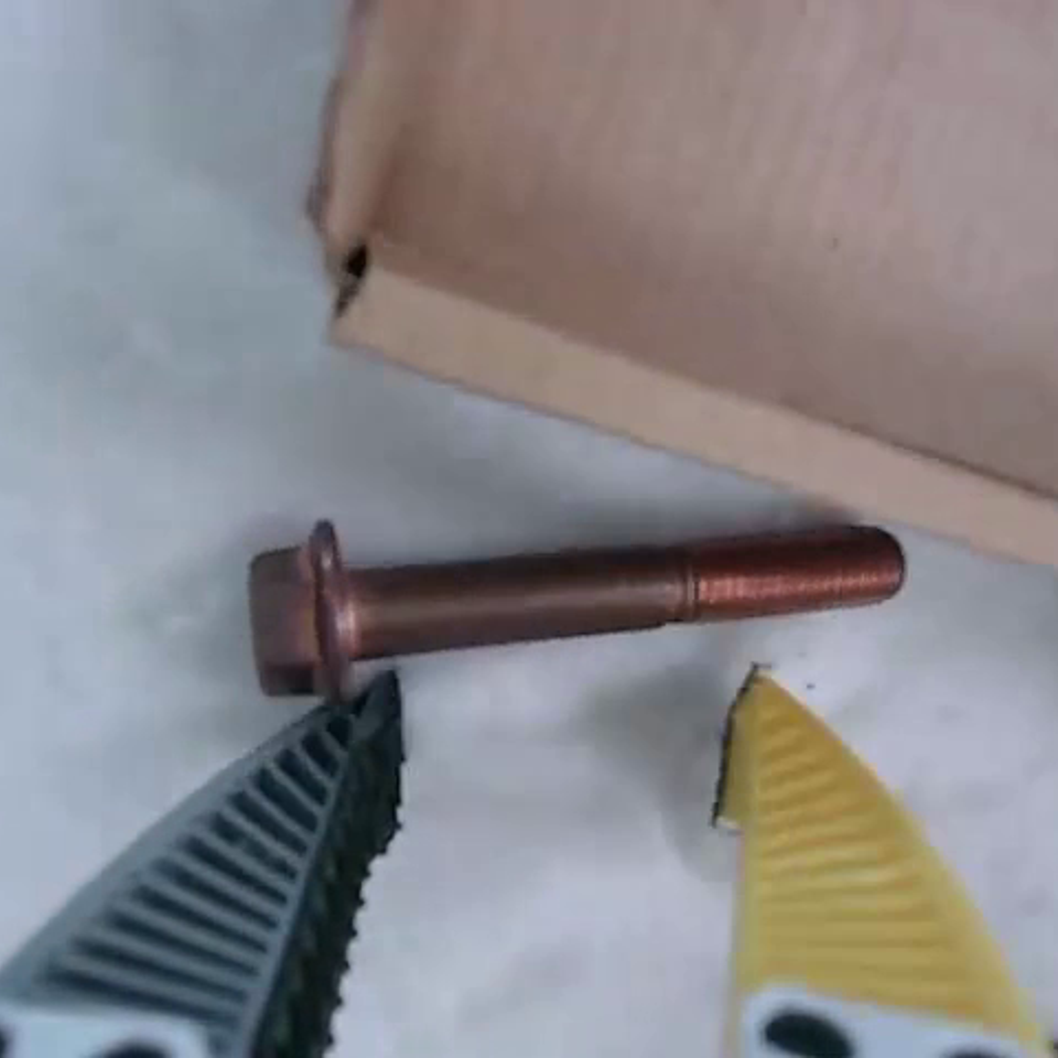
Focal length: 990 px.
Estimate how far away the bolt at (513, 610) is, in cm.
12.5
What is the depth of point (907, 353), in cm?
13.0
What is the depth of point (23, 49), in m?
0.11
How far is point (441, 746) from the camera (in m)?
0.13
